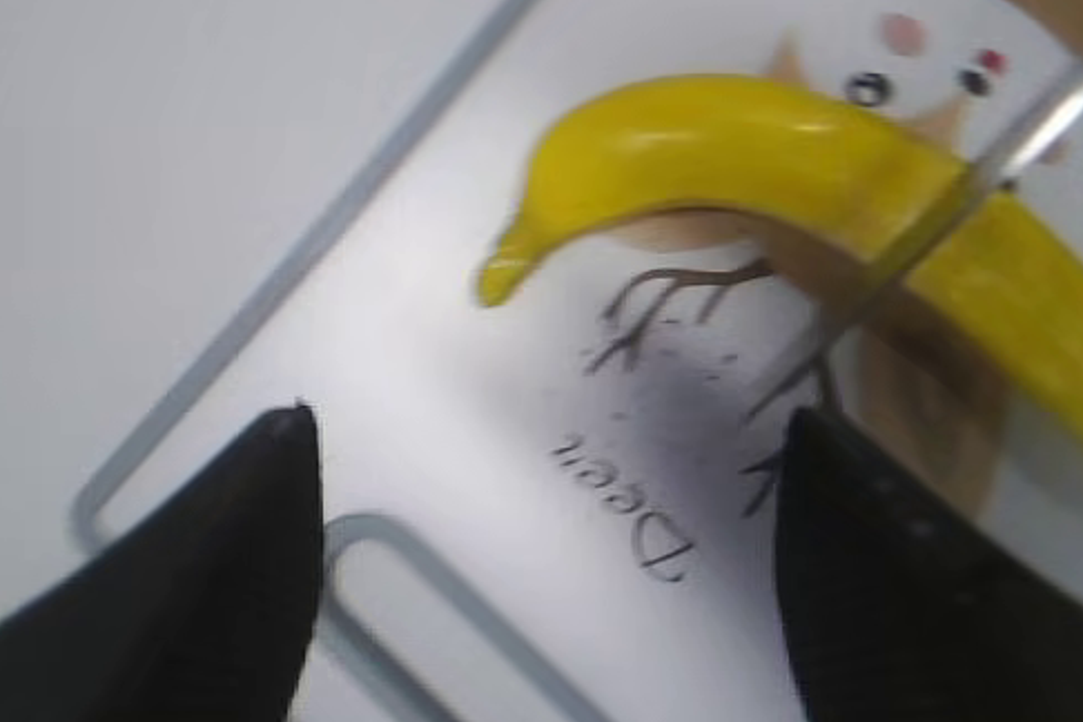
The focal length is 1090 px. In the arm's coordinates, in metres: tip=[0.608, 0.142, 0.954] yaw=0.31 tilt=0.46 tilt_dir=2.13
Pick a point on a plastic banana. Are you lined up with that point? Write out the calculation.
Plastic banana: pixel (774, 150)
Where the gripper would land: (619, 377)
Gap right in the image ≈ 0.039 m
Gap up in the image ≈ 0.058 m
Image right, in the arm's axes = (cos(yaw), sin(yaw)) = (cos(0.31), sin(0.31)) = (0.952, 0.305)
Image up, in the arm's axes = (-sin(yaw), cos(yaw)) = (-0.305, 0.952)
Move = gap right × image right + gap up × image up = 0.039 × (0.952, 0.305) + 0.058 × (-0.305, 0.952) = (0.019, 0.067) m
Target = tip + move = (0.608, 0.142) + (0.019, 0.067) = (0.627, 0.209) m
Length of the move = √(0.019² + 0.067²) = 0.070 m
Lined up (within 0.02 m)? 0.070 ≥ 0.02, so no
